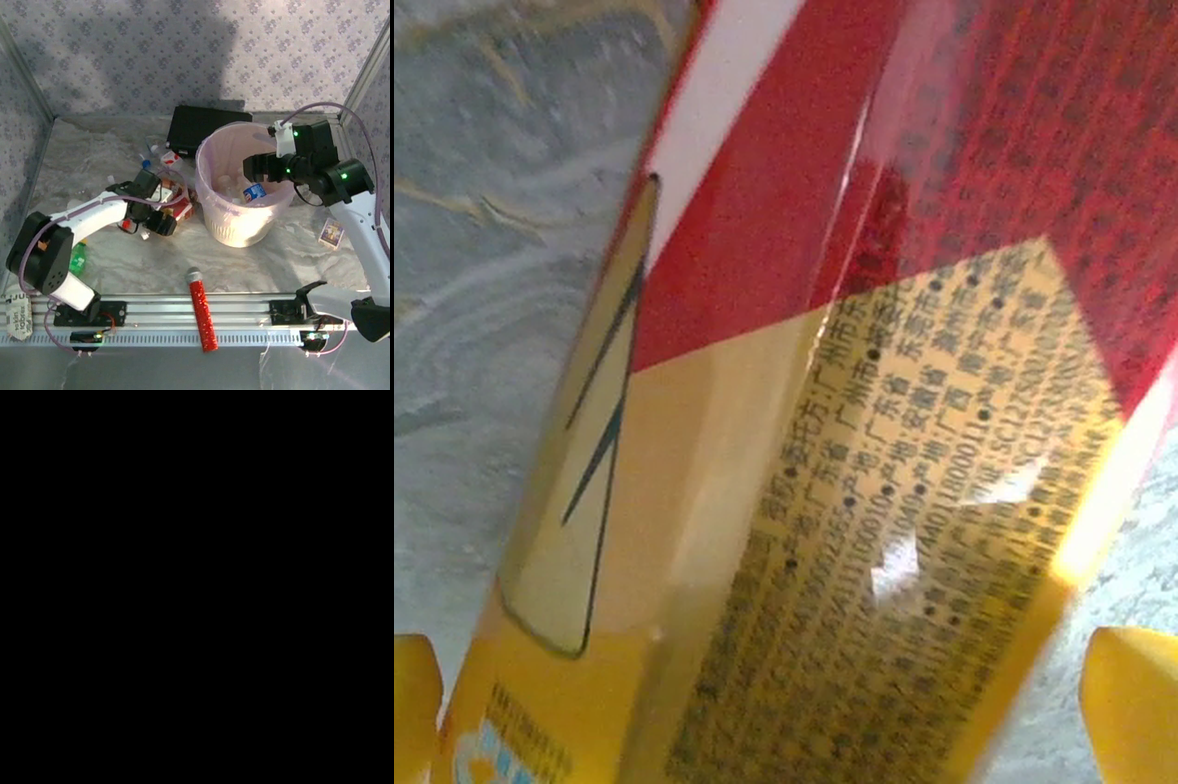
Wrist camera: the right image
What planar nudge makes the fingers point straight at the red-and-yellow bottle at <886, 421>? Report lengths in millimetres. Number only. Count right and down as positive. (11, -43)
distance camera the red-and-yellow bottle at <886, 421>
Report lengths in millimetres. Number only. 64
